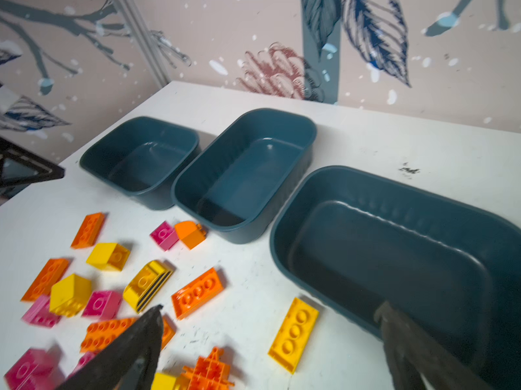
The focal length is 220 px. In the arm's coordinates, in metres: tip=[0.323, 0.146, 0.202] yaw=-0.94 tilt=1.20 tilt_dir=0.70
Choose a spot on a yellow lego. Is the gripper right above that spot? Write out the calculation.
Yellow lego: pixel (285, 351)
Spot straight below the gripper: (301, 365)
Offset right in the image ≈ -0.016 m
Offset up in the image ≈ 0.012 m
Image right, in the arm's axes = (cos(yaw), sin(yaw)) = (cos(-0.94), sin(-0.94)) = (0.590, -0.808)
Image up, in the arm's axes = (-sin(yaw), cos(yaw)) = (0.808, 0.590)
Move = offset right · image right + offset up · image up = -0.016 · (0.590, -0.808) + 0.012 · (0.808, 0.590) = (0.000, 0.020) m
New position = tip + move = (0.323, 0.146) + (0.000, 0.020) = (0.323, 0.166) m
Distance to move = √(0.000² + 0.020²) = 0.02000 m
Lined up (within 0.02 m)? 0.02000 ≥ 0.02, so no
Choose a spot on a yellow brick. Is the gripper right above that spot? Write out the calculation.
Yellow brick: pixel (107, 257)
Spot straight below the gripper: (301, 365)
Offset right in the image ≈ -0.276 m
Offset up in the image ≈ 0.126 m
Image right, in the arm's axes = (cos(yaw), sin(yaw)) = (cos(-0.94), sin(-0.94)) = (0.590, -0.808)
Image up, in the arm's axes = (-sin(yaw), cos(yaw)) = (0.808, 0.590)
Move = offset right · image right + offset up · image up = -0.276 · (0.590, -0.808) + 0.126 · (0.808, 0.590) = (-0.061, 0.297) m
New position = tip + move = (0.323, 0.146) + (-0.061, 0.297) = (0.262, 0.443) m
Distance to move = √((-0.061)² + 0.297²) = 0.303 m
Lined up (within 0.02 m)? 0.303 ≥ 0.02, so no
